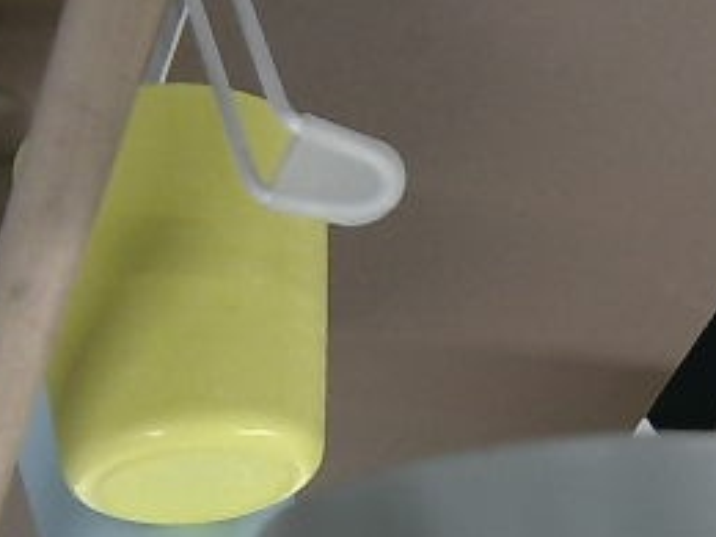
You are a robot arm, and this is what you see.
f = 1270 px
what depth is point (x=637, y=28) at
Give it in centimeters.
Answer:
approx. 43.3 cm
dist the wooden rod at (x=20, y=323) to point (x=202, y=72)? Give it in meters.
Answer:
approx. 0.190 m
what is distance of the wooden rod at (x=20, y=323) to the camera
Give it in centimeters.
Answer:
approx. 22.1 cm
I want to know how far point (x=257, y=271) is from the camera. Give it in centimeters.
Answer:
approx. 28.3 cm
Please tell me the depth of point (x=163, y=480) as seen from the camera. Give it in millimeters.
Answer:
approx. 279 mm
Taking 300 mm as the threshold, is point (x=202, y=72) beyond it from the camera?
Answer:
yes
